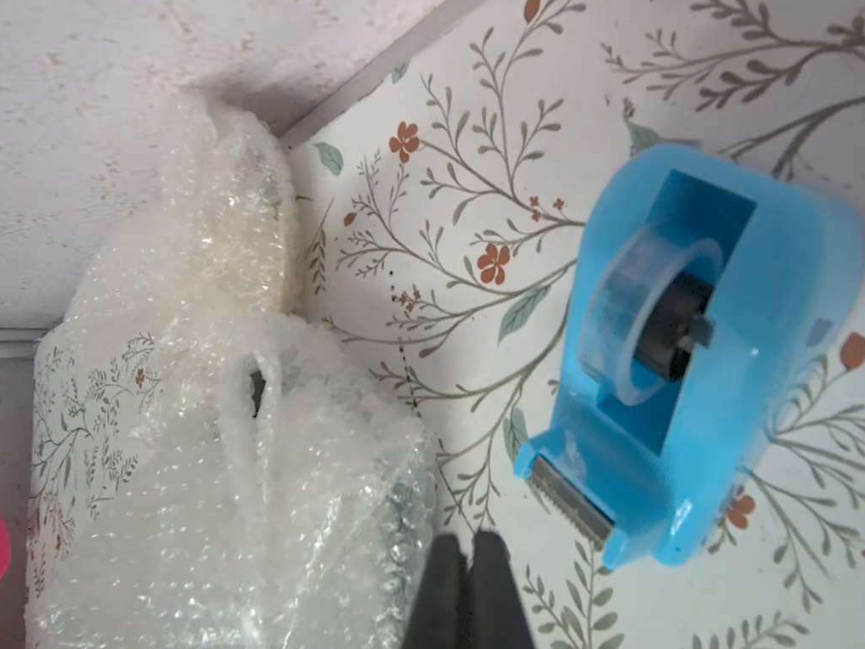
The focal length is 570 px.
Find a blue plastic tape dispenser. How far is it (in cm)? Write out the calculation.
Pixel: (720, 270)
Edge pixels: (619, 566), (750, 171)
Size in the image = sqrt((750 - 619)^2 + (566 - 171)^2) = 416 px
True size ≈ 9.3 cm
Depth = focal length * true size / size in the image = 570 * 9.3 / 416 = 12.7 cm
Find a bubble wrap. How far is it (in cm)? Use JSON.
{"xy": [221, 606], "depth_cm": 20.9}
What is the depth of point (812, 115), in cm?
15.4
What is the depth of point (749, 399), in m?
0.126
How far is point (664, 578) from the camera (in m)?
0.169
